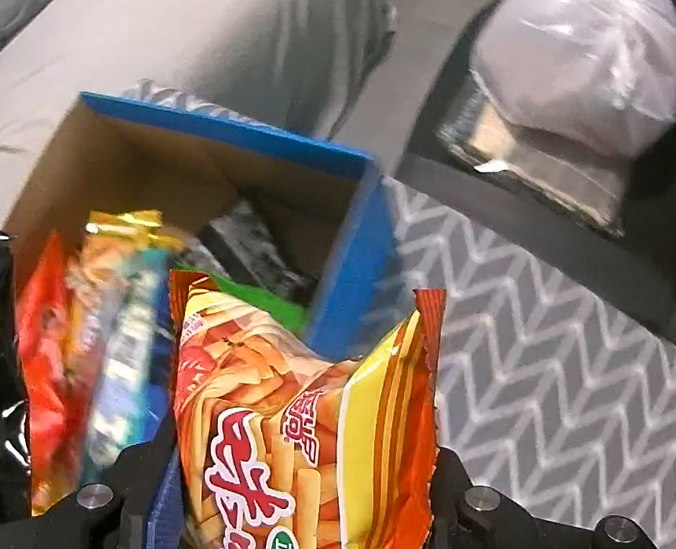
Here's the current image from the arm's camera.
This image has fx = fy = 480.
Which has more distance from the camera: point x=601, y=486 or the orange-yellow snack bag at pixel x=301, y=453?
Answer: Point x=601, y=486
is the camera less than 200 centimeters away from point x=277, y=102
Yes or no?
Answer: Yes
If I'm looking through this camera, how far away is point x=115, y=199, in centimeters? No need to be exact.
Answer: About 35 centimeters
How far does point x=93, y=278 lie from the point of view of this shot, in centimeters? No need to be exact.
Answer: About 26 centimeters
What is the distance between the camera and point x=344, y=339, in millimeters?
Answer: About 283 millimeters
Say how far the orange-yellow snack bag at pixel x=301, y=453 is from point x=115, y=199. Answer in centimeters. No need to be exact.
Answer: About 34 centimeters
